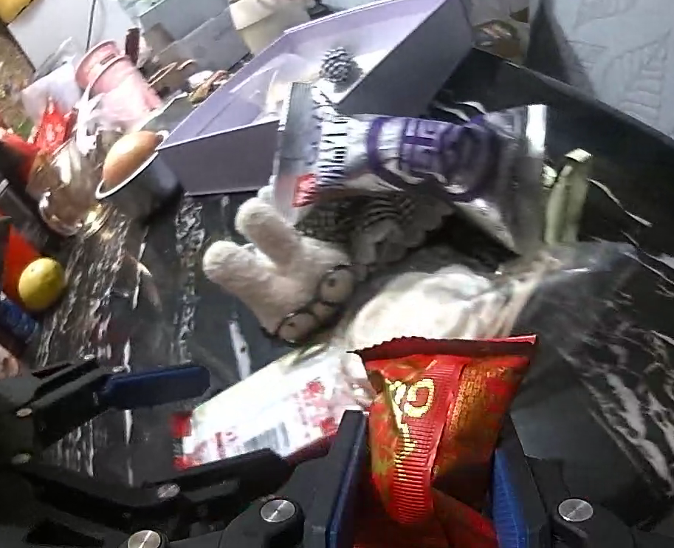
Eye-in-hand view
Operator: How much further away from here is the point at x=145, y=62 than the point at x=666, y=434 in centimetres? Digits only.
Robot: 69.4
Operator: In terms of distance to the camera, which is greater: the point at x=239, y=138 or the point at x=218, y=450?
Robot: point at x=239, y=138
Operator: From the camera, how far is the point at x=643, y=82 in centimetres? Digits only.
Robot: 39.7
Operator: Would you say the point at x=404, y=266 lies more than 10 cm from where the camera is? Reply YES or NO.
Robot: YES.
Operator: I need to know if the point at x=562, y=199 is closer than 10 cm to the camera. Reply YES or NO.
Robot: NO.
